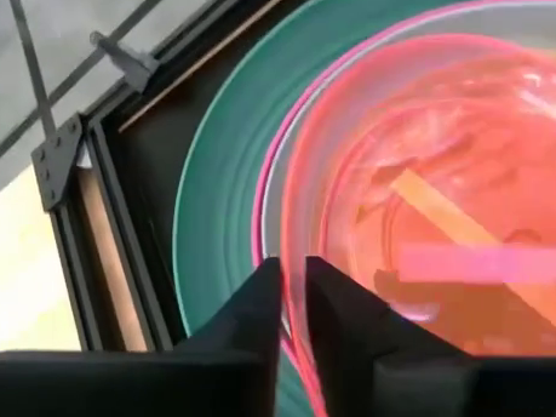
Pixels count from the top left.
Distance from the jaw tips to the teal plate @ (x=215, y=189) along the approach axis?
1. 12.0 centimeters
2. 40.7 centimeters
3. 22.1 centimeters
1.
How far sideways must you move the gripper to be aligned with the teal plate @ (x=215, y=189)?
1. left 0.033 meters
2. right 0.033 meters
1.
